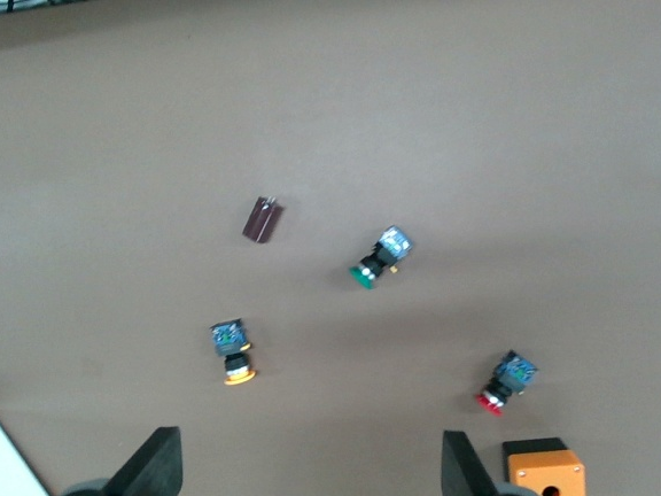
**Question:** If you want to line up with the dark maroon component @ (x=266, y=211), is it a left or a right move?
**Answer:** Left!

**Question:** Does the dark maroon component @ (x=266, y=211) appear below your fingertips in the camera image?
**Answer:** No.

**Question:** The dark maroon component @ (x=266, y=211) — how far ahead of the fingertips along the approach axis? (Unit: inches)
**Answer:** Estimated 15.0 inches.

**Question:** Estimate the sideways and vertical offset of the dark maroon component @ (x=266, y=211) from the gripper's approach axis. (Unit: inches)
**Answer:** Go 3.1 inches to the left and 3.7 inches up.

